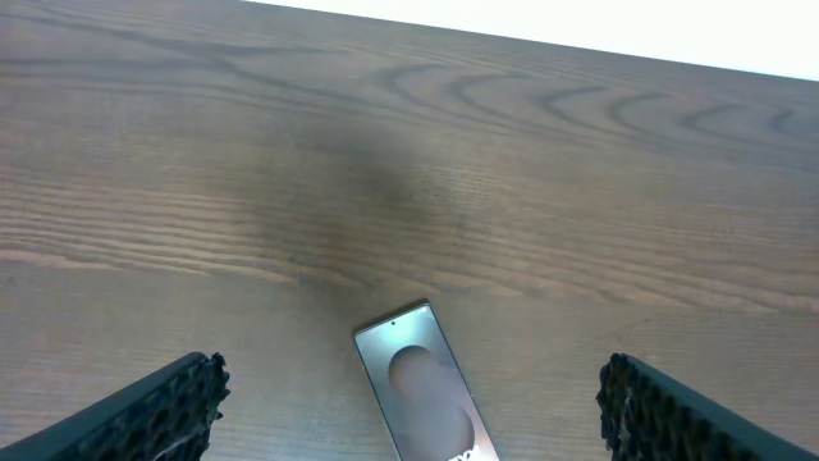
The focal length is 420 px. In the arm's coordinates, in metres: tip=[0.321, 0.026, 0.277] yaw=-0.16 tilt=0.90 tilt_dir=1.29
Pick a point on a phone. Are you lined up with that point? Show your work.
Phone: pixel (420, 392)
Spot straight below the gripper: (361, 409)
Error right in the picture: about 0.049 m
Error up in the picture: about 0.013 m
Picture right, in the arm's axes = (cos(yaw), sin(yaw)) = (cos(-0.16), sin(-0.16)) = (0.987, -0.159)
Picture up, in the arm's axes = (-sin(yaw), cos(yaw)) = (0.159, 0.987)
Move = error right * picture right + error up * picture up = 0.049 * (0.987, -0.159) + 0.013 * (0.159, 0.987) = (0.050, 0.005) m
New position = tip + move = (0.321, 0.026) + (0.050, 0.005) = (0.371, 0.031) m
Distance to move = sqrt(0.050^2 + 0.005^2) = 0.050 m
Lined up (within 0.02 m)? 0.050 >= 0.02, so no
